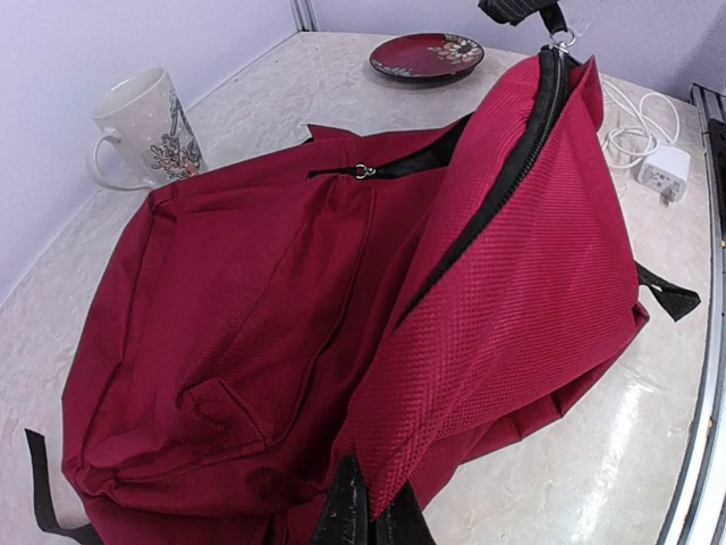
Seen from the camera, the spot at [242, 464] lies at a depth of 20.3 centimetres.
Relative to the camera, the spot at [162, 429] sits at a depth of 21.1 centimetres.
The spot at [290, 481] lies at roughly 19.9 centimetres from the camera.
